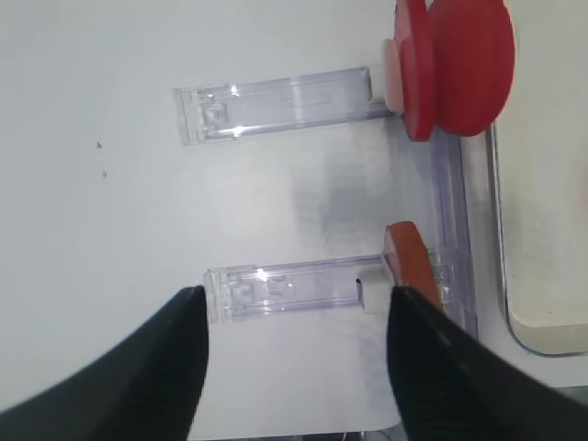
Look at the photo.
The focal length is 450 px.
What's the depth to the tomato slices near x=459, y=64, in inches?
about 9.0 inches

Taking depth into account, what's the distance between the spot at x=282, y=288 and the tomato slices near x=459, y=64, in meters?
about 0.186 meters

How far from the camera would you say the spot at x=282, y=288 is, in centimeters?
about 32.3 centimeters

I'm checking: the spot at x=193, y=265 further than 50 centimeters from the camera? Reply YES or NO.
NO

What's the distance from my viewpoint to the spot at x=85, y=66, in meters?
about 0.318 meters

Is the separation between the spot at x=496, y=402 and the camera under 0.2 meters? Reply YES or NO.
YES

